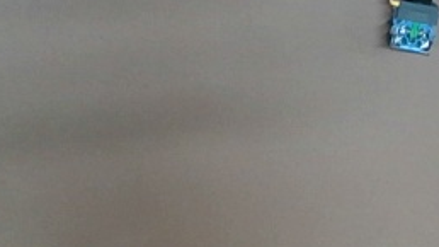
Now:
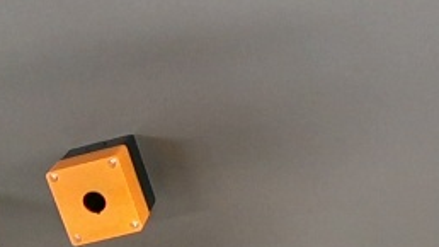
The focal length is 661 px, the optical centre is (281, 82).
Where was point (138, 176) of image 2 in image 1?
out of view
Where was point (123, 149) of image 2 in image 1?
out of view
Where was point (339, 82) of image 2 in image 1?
[351, 217]
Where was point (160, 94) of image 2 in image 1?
[156, 219]
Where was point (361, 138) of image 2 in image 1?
out of view
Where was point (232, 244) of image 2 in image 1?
out of view
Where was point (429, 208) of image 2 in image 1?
out of view
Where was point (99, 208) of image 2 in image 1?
out of view
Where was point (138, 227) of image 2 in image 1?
out of view
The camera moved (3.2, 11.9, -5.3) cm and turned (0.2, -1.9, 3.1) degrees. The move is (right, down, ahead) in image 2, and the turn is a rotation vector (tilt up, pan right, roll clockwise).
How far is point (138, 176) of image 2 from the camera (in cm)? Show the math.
Same point in image 1: out of view, so can't triangulate
Estimated depth: about 64.4 cm
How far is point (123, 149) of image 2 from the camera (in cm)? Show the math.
Same point in image 1: out of view, so can't triangulate
Estimated depth: about 63.0 cm
